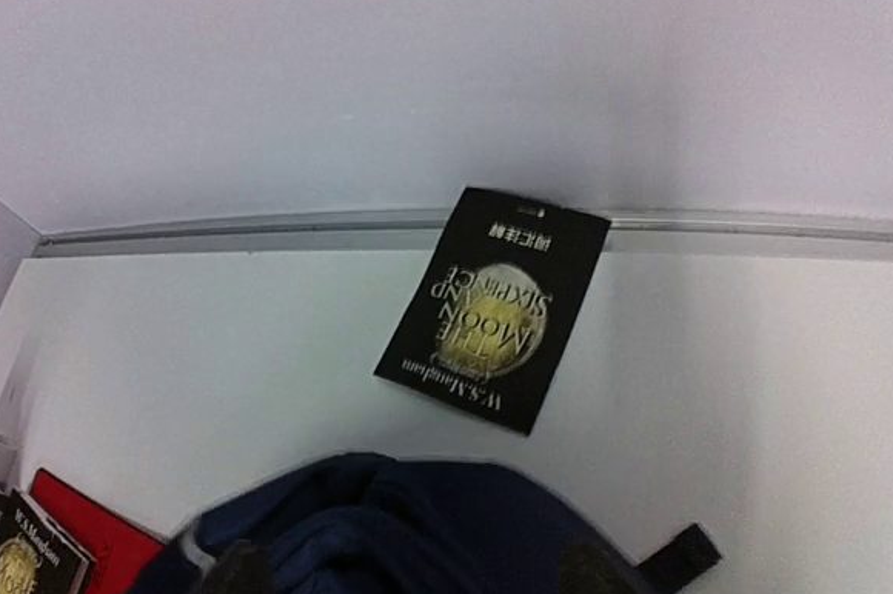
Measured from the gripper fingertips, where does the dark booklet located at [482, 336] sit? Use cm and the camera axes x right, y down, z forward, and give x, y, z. (3.4, -2.8, 23.7)
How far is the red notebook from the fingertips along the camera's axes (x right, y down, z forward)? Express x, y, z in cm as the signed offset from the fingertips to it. (-23.7, 14.3, 24.2)
